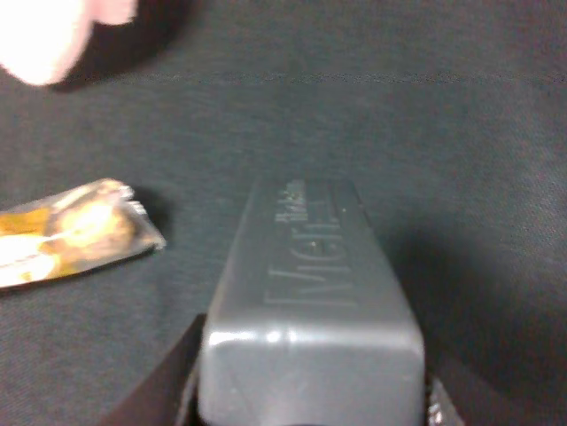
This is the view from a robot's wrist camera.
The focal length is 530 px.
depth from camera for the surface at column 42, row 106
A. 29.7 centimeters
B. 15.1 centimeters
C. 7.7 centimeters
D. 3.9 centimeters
A. 29.7 centimeters
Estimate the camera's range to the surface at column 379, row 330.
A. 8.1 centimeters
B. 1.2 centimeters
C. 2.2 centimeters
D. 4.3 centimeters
A. 8.1 centimeters
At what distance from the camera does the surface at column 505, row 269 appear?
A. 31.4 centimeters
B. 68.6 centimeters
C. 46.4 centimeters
A. 31.4 centimeters
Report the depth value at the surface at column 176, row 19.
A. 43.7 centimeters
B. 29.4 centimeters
B. 29.4 centimeters
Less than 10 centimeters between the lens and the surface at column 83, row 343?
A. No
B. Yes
A. No
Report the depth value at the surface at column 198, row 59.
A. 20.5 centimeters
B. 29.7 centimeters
B. 29.7 centimeters
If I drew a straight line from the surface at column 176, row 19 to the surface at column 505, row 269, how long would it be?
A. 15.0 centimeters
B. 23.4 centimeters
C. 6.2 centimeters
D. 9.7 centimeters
B. 23.4 centimeters
